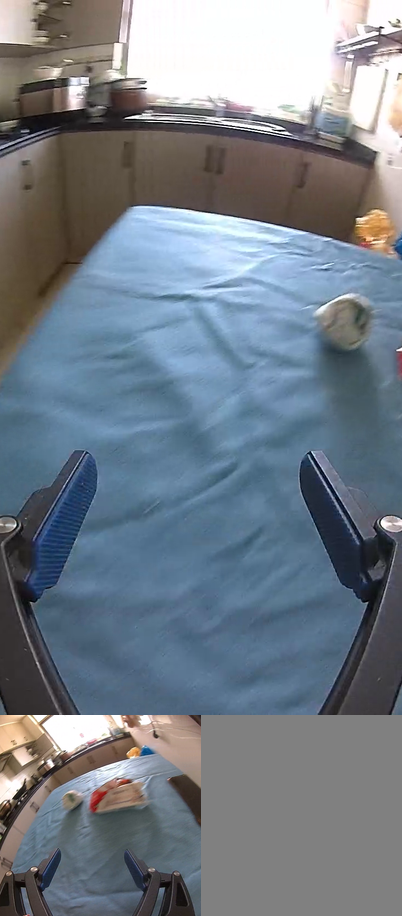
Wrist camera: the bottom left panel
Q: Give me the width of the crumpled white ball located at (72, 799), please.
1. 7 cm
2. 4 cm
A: 1
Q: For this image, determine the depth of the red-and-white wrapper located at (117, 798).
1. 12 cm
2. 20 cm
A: 2
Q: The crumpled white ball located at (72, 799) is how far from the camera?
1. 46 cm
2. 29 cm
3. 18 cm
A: 2
